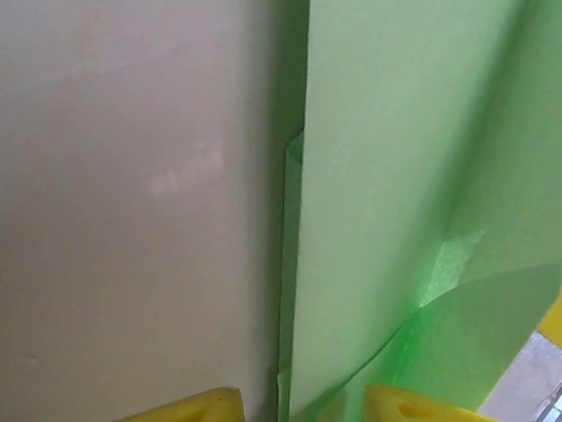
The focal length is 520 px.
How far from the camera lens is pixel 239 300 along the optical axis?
0.09 meters

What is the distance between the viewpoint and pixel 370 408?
0.09 m

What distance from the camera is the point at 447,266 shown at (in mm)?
115

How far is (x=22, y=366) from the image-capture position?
64mm

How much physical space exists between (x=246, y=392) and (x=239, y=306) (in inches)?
0.77

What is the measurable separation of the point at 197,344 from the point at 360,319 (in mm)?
36

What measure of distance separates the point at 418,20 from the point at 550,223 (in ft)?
0.17

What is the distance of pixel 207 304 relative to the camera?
0.08 m

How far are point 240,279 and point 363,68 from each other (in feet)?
0.13

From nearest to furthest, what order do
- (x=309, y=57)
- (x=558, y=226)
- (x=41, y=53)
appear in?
(x=41, y=53) → (x=309, y=57) → (x=558, y=226)

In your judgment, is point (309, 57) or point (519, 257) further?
point (519, 257)

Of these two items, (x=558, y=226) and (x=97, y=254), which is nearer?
(x=97, y=254)

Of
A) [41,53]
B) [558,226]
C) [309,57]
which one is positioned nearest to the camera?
[41,53]

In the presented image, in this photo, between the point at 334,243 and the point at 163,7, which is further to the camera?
the point at 334,243

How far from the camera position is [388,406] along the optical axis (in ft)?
0.26

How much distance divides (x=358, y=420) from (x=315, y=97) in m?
0.07

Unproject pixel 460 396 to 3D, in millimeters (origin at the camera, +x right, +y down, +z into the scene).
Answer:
(39, 41, 111)

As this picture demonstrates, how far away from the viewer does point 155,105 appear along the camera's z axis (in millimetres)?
64

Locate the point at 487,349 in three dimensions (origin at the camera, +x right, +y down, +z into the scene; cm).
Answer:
(4.5, 3.0, 10.9)

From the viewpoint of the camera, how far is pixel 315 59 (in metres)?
0.08

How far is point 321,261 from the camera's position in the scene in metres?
0.09

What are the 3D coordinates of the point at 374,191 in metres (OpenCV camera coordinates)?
(0.017, -0.003, 0.094)
